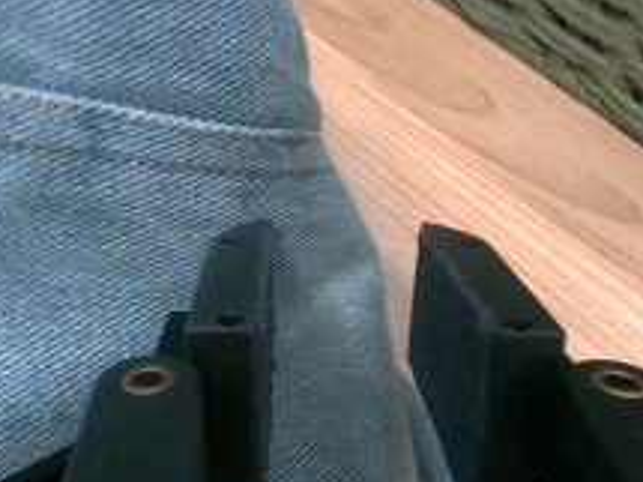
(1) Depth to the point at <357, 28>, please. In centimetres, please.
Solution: Looks like 19.8 cm.
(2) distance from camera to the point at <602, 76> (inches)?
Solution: 7.3 in.
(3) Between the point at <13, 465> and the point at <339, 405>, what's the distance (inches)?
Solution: That's roughly 1.7 in.
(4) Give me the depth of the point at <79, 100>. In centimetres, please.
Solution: That's 11.2 cm.
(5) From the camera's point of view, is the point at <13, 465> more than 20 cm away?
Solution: Nope
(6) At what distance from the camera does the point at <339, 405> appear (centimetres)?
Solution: That's 8.7 cm.
